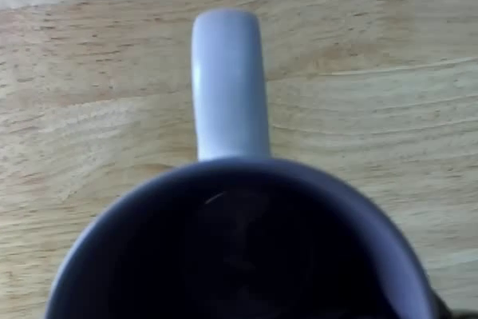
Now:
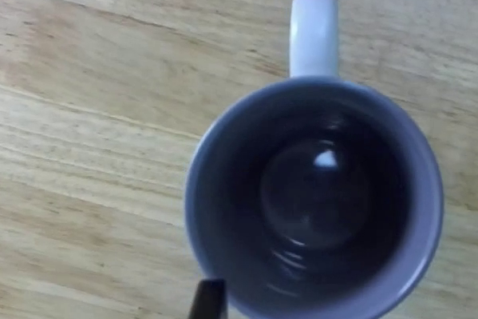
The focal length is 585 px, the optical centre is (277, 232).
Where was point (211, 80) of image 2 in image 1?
out of view
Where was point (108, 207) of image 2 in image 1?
out of view
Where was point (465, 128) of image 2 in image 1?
out of view
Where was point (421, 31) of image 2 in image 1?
out of view
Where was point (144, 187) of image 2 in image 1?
out of view
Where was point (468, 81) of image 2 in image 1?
out of view
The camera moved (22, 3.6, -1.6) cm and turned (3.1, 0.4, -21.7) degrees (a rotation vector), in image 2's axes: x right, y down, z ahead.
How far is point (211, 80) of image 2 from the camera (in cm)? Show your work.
Same point in image 1: out of view, so can't triangulate
Depth by eye ≈ 31.4 cm
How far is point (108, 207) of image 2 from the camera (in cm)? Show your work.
Same point in image 1: out of view, so can't triangulate
Depth by eye ≈ 32.7 cm
